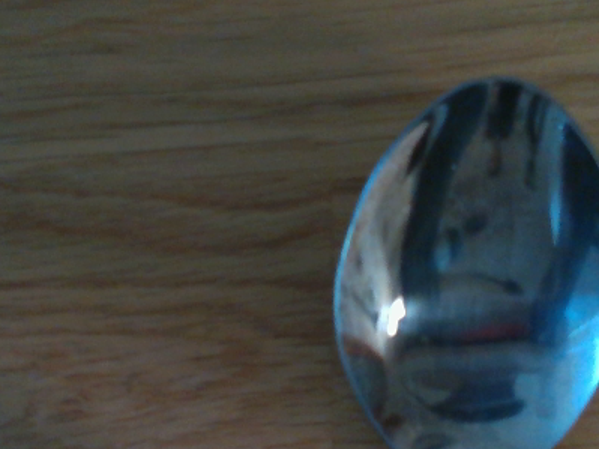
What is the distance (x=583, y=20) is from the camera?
15.2cm

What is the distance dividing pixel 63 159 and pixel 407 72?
0.06 meters

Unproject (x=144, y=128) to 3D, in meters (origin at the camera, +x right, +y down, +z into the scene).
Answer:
(-0.026, -0.016, 0.150)

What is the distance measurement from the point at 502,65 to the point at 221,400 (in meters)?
0.07

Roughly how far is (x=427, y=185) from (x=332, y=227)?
2.3cm

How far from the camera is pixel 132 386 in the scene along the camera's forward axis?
147mm

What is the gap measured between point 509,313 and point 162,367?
56mm

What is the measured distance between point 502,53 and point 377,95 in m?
0.02

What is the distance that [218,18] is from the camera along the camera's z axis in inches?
5.96

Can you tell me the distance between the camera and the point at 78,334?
14.8 cm

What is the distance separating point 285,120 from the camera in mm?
150

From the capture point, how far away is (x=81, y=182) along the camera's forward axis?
150mm

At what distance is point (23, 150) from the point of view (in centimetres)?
15.0

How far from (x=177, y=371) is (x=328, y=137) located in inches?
1.80

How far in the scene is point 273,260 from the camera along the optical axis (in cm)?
14.9

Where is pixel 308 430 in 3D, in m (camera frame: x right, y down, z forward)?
(0.001, 0.033, 0.147)

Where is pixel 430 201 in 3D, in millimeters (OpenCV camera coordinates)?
(19, -3, 131)

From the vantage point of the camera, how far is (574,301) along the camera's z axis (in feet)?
0.43
